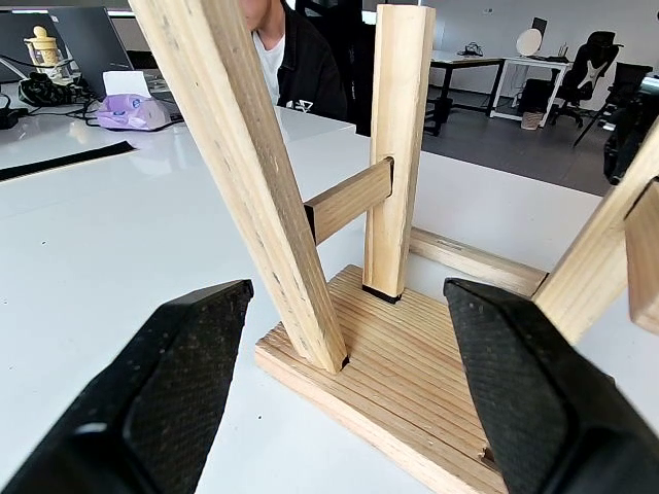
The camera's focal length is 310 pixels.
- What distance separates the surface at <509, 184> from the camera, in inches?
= 22.0
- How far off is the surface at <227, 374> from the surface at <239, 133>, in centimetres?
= 8.5
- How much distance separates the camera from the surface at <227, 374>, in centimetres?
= 8.1
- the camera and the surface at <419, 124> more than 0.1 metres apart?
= yes
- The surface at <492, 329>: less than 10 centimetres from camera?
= yes
